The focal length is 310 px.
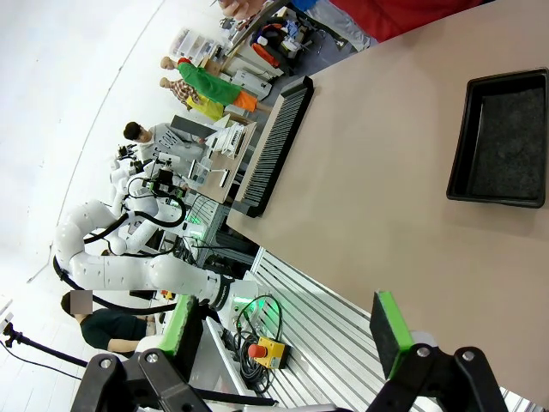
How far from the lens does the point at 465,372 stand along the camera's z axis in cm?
7.5

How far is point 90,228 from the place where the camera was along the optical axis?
0.938 meters

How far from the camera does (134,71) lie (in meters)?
4.430

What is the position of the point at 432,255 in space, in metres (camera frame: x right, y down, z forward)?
(0.213, 0.058, 0.380)

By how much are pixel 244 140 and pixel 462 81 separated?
1741 millimetres

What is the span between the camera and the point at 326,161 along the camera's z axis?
723 millimetres

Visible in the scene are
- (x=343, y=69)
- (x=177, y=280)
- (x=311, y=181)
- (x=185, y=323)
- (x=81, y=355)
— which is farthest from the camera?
(x=81, y=355)

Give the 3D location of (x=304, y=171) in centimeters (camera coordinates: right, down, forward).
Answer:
(7.3, -10.7, 80.1)

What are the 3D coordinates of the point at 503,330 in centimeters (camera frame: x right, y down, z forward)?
(24.6, 12.7, 25.2)

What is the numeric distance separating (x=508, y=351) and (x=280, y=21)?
4.270 metres

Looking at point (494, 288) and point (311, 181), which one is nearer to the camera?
point (494, 288)

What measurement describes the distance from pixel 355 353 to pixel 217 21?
5.662 metres

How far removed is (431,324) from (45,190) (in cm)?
563.6

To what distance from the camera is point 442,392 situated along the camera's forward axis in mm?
81

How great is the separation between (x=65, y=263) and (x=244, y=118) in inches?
164.76

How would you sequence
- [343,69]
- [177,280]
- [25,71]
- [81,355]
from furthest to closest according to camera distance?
[25,71] > [81,355] > [177,280] > [343,69]

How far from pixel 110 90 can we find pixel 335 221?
5.115m

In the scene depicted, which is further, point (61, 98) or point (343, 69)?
point (61, 98)

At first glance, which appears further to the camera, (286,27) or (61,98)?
(61,98)

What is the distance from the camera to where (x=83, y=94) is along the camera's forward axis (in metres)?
4.152

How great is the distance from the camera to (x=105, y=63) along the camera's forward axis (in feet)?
13.686

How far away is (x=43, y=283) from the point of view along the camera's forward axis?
3763mm

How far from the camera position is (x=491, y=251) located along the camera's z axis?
301 millimetres
